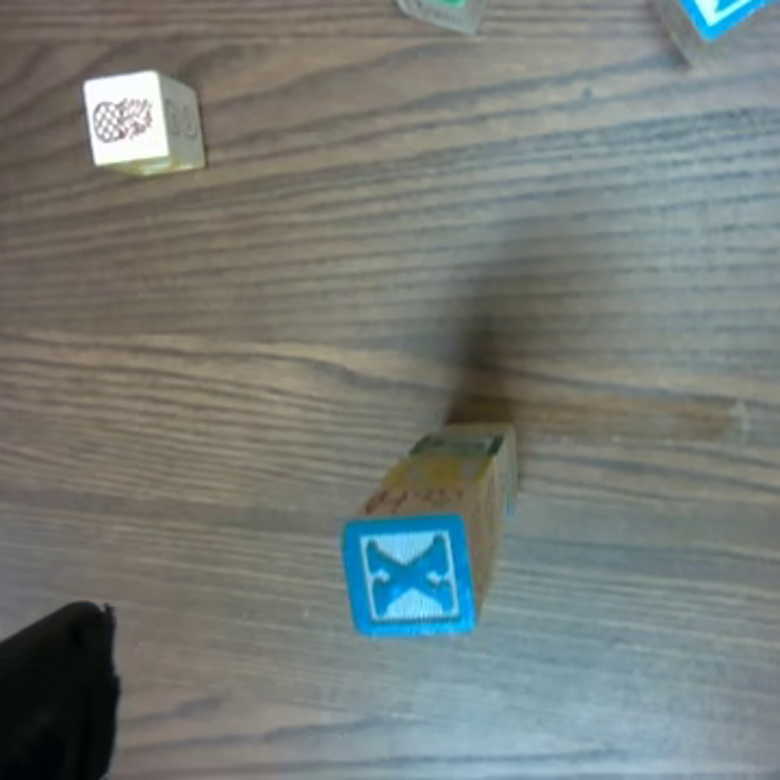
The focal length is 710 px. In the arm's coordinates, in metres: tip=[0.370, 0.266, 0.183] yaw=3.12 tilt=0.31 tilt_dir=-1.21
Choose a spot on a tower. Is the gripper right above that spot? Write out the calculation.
Tower: pixel (427, 542)
Where the gripper would land: (536, 406)
Error right in the picture ≈ -0.020 m
Error up in the picture ≈ -0.012 m
Picture right, in the arm's axes = (cos(yaw), sin(yaw)) = (cos(3.12), sin(3.12)) = (-1.000, 0.022)
Picture up, in the arm's axes = (-sin(yaw), cos(yaw)) = (-0.022, -1.000)
Move = error right × picture right + error up × picture up = -0.020 × (-1.000, 0.022) + (-0.012) × (-0.022, -1.000) = (0.020, 0.012) m
New position = tip + move = (0.370, 0.266) + (0.020, 0.012) = (0.390, 0.278) m
Distance to move = √(0.020² + 0.012²) = 0.023 m
Lined up (within 0.02 m)? 0.023 ≥ 0.02, so no
